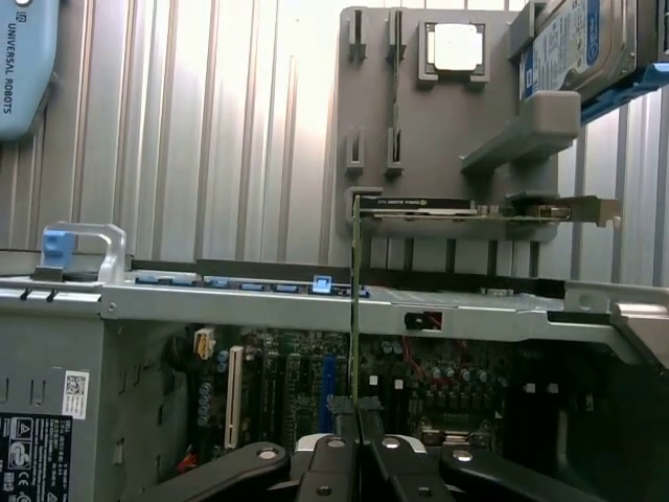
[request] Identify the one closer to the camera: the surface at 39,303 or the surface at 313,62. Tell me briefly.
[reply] The surface at 39,303 is nearer.
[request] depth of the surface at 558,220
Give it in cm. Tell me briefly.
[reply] Depth: 31.0 centimeters.
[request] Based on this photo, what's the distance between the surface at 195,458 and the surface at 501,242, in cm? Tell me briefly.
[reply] That's roughly 33.3 centimeters.
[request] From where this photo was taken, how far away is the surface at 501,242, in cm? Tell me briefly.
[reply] Close to 38.9 centimeters.
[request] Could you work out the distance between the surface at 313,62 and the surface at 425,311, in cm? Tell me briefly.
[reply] It comes to 28.3 centimeters.
